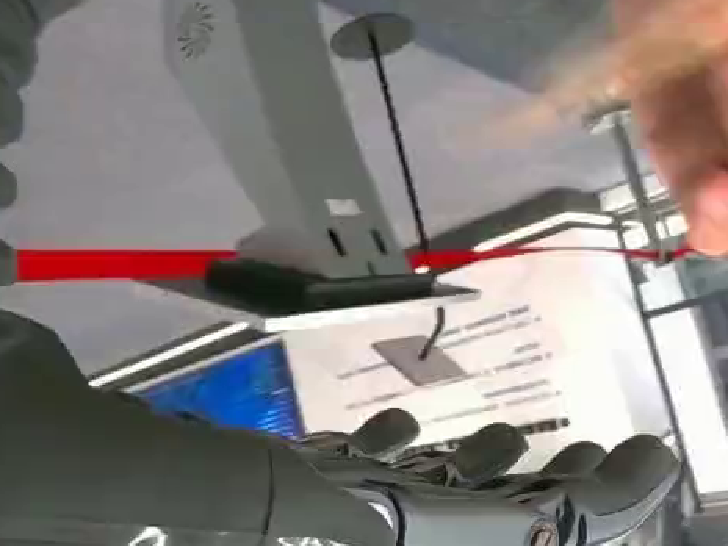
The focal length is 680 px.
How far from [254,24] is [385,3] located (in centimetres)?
126.8

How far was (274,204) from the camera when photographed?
1115 millimetres

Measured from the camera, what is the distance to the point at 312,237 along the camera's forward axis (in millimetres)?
1067

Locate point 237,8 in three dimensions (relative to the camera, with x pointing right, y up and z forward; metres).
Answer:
(-0.198, 0.425, 1.150)

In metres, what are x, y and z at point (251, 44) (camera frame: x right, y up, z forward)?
(-0.175, 0.366, 1.142)

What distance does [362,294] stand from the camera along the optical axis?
3.421 feet

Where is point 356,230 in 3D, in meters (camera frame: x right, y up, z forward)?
(-0.009, 0.069, 1.137)

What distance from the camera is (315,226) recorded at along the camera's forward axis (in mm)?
1090

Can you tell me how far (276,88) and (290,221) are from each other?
0.229 metres

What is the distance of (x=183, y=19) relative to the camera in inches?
48.63

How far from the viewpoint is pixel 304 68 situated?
1.223m

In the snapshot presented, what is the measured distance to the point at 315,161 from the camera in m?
1.149

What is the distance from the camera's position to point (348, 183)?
1.190 m

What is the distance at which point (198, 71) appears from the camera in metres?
1.216
